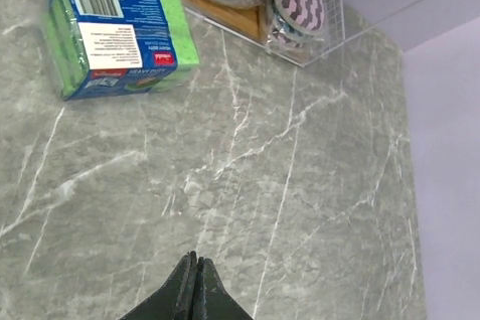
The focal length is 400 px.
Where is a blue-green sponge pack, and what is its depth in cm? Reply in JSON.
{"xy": [119, 40], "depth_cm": 32.5}
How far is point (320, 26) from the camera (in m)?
0.530
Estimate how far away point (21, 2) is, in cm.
34.3
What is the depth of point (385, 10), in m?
0.764
